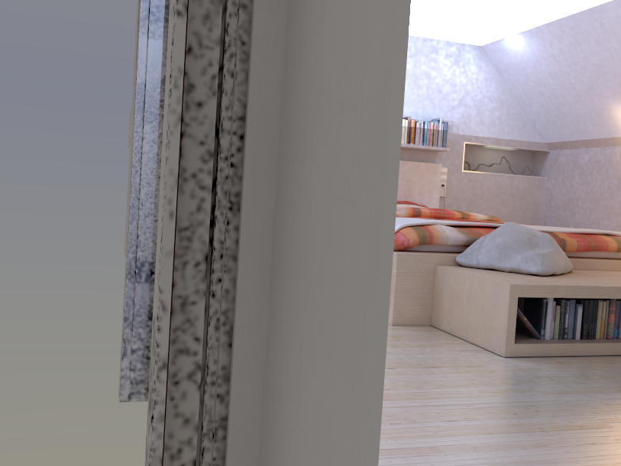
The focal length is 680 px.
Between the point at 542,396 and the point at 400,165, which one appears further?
the point at 400,165

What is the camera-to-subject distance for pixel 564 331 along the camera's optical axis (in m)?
2.96

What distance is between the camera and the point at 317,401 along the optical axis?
827mm

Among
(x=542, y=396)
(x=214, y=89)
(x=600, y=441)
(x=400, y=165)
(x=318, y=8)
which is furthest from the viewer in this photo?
(x=400, y=165)

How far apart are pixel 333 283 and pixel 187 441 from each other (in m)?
0.45

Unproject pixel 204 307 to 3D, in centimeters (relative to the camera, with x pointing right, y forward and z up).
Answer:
(-17, 107, -12)

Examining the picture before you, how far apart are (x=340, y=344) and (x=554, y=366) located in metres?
2.18

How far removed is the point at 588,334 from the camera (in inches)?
118

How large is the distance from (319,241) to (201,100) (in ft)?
1.12

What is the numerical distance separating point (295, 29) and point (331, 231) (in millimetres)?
358

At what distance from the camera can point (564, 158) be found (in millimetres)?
6858

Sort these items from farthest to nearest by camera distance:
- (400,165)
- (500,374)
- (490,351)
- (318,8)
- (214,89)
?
(400,165), (490,351), (500,374), (214,89), (318,8)

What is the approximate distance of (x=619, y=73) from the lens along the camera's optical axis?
18.0 ft

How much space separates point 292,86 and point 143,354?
118 cm

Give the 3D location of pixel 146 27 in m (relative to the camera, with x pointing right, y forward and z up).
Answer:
(-0.46, 1.88, 0.57)

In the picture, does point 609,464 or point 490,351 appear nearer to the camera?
point 609,464

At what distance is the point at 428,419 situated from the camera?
1.93m

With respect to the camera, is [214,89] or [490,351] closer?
[214,89]

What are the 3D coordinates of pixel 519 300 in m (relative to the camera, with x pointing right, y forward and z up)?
(1.06, 3.43, -0.34)

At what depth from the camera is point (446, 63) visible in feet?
21.8

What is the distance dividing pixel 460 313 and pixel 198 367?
2.23 metres

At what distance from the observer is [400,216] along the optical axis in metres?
5.37

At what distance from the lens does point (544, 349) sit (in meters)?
2.84
